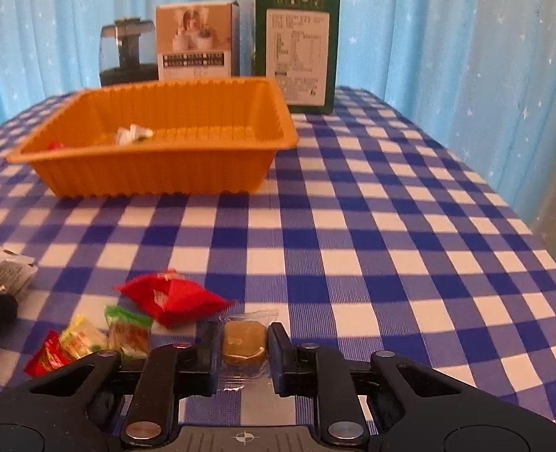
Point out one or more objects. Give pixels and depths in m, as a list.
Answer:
- green-wrapped candy (128, 330): 0.167 m
- red packet (171, 298): 0.173 m

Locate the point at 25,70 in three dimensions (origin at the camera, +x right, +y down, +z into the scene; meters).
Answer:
(-0.901, -0.597, 0.919)

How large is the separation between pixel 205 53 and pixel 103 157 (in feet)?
1.18

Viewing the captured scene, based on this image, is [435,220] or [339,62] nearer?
[435,220]

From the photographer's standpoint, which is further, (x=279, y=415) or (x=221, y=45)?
(x=221, y=45)

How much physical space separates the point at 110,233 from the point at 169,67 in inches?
16.18

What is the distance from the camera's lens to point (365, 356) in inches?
7.37

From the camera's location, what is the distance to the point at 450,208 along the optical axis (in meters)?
0.33

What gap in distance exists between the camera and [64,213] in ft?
0.94

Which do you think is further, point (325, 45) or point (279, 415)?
point (325, 45)

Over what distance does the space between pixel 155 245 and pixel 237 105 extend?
0.834 feet

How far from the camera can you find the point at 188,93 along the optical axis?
421 mm

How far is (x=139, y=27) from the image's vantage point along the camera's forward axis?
1.810ft

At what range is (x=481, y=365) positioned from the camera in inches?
7.04

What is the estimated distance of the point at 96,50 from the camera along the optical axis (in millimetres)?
849

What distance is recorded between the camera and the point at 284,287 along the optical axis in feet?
0.75

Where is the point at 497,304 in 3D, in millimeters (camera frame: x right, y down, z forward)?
(171, 56, 222)

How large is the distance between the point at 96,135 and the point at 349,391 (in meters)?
0.47
